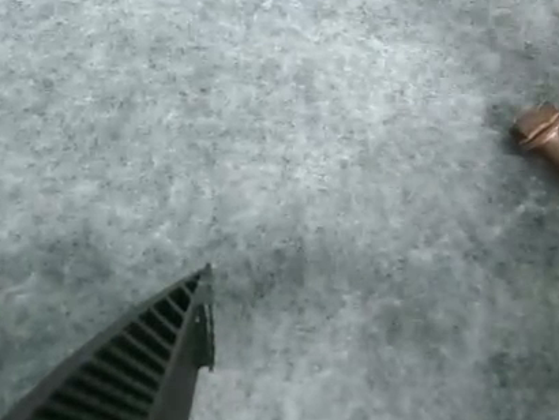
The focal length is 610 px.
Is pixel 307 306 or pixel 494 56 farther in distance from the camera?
pixel 494 56

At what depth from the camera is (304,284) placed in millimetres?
179

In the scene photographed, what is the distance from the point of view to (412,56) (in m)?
0.223

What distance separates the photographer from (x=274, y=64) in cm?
21.0

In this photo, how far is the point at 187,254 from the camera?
0.574ft

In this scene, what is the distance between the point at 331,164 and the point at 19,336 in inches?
4.10

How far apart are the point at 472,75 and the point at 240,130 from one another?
0.295 feet

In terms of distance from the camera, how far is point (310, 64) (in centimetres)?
21.3

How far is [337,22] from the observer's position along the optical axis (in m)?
0.224

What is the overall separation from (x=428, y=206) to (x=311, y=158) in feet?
0.132

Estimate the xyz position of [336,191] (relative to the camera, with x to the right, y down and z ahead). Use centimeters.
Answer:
(1.8, -0.6, 19.4)

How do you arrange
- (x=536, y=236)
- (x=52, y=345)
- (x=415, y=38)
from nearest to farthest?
(x=52, y=345) → (x=536, y=236) → (x=415, y=38)

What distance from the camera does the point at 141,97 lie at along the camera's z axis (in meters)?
0.194

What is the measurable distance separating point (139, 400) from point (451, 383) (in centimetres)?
10.7

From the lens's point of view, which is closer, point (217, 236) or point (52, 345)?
point (52, 345)

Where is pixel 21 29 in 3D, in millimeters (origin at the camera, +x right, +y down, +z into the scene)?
(-84, -59, 196)

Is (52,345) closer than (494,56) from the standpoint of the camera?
Yes

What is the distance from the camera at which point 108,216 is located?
174mm

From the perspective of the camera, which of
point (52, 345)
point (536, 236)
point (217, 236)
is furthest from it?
point (536, 236)

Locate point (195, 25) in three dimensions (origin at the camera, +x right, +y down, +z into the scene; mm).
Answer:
(-29, -64, 211)

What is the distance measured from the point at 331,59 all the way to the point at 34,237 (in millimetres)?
116

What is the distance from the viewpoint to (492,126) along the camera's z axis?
21.7 cm
